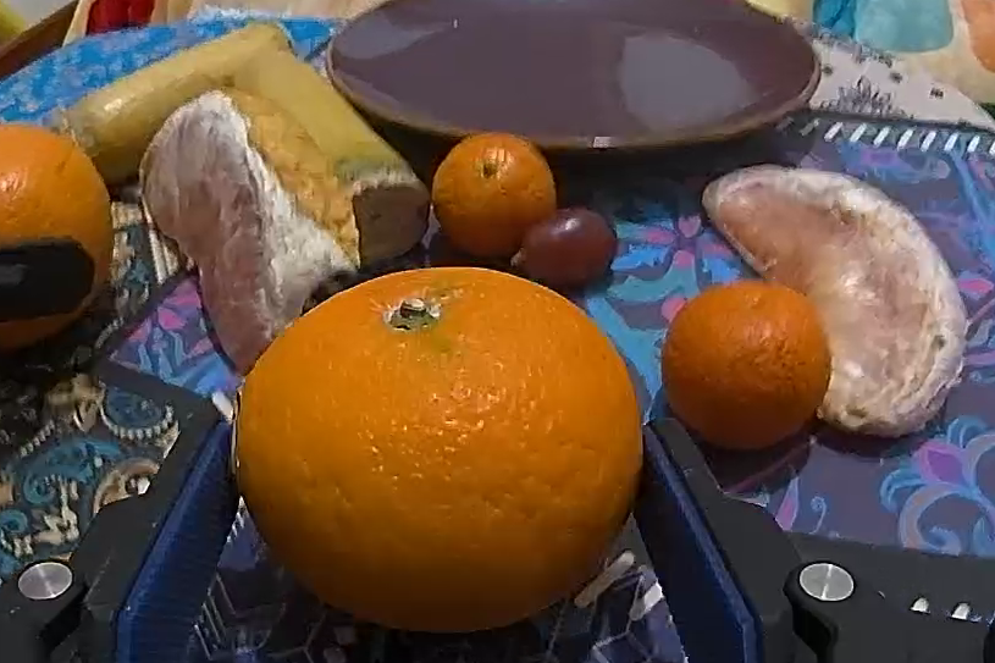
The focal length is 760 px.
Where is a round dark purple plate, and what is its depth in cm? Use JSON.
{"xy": [556, 57], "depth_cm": 30.7}
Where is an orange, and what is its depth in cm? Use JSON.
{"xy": [440, 432], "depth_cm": 9.0}
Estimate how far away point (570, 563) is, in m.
0.093
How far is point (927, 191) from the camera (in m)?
0.216
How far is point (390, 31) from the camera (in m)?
0.322
